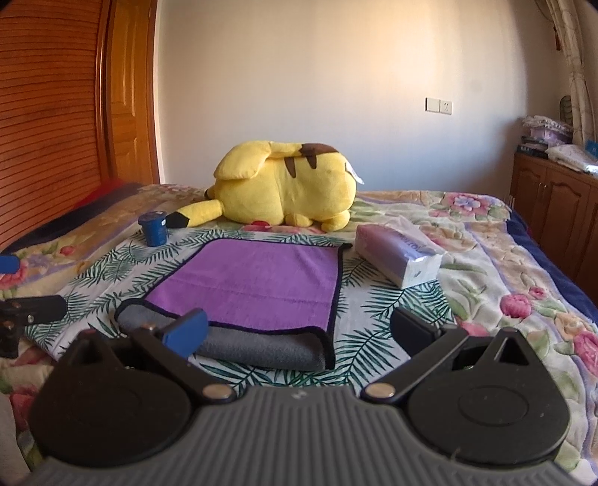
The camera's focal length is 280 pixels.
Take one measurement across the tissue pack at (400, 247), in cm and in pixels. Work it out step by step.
Physical size ≈ 9.7 cm
Endpoints: (380, 272), (417, 227)
Apparent size = √((417 - 380)² + (272 - 227)²) = 58 px
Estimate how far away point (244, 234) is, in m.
0.598
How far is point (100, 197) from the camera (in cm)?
76.3
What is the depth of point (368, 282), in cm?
43.2
